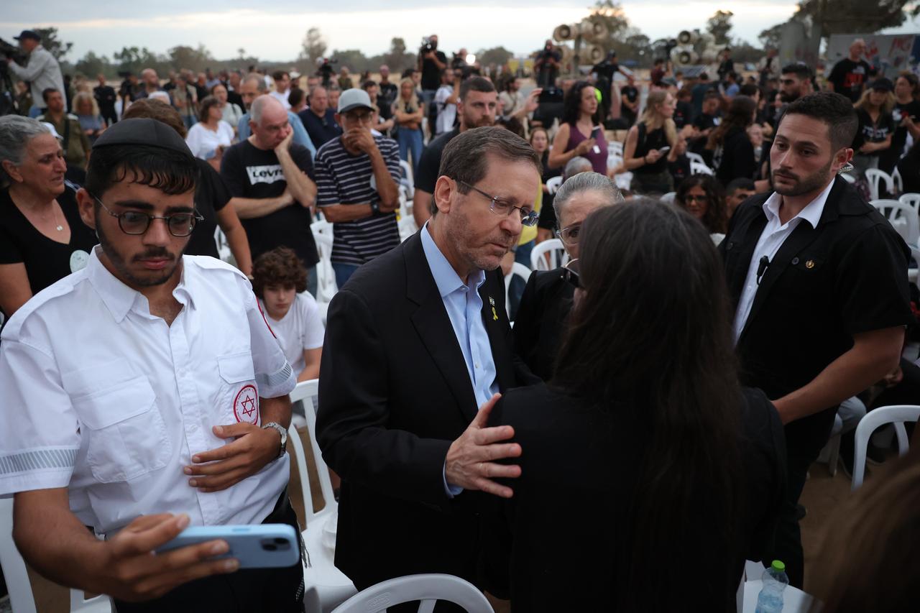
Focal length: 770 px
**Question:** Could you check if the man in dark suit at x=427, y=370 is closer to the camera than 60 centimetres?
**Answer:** No

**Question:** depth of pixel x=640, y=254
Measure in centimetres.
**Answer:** 91.1

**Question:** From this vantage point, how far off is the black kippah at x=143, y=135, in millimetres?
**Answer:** 1125

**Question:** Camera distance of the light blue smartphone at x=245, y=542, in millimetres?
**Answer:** 883

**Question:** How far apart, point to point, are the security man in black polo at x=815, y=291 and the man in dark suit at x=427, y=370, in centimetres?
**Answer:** 87.8

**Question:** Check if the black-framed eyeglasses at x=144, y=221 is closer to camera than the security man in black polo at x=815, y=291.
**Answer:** Yes

